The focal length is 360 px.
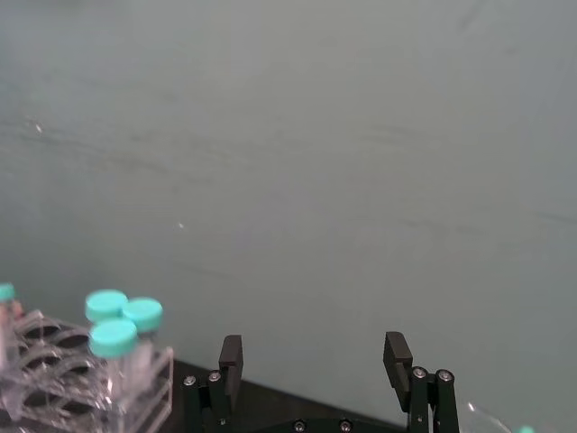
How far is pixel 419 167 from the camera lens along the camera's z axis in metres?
0.442

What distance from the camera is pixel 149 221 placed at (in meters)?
0.578

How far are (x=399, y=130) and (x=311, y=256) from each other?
209mm

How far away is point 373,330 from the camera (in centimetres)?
51.8

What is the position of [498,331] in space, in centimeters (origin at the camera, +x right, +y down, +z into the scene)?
(28.0, 15.2, 46.8)

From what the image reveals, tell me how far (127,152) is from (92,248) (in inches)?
7.74

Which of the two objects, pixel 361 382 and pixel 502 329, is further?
pixel 361 382

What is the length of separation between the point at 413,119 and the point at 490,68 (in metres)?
0.096

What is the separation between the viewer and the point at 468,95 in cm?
40.7

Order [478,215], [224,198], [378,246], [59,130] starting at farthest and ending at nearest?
1. [59,130]
2. [224,198]
3. [378,246]
4. [478,215]

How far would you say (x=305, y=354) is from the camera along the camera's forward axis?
22.21 inches

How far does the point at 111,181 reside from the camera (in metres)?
0.578

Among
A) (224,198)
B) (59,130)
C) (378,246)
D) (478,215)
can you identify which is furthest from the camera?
(59,130)

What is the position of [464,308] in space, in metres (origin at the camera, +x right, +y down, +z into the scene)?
(0.237, 0.123, 0.472)

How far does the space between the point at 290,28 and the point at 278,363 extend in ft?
1.630

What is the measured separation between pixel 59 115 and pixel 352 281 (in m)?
0.532

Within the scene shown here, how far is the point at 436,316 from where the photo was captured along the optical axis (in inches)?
19.11

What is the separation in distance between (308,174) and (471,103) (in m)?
0.213

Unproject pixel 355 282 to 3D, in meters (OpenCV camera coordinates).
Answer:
(0.097, 0.094, 0.506)

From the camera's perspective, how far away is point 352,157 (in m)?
0.462

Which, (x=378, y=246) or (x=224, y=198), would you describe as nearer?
(x=378, y=246)

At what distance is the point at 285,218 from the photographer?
51.1 cm

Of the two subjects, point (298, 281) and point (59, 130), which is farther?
point (59, 130)
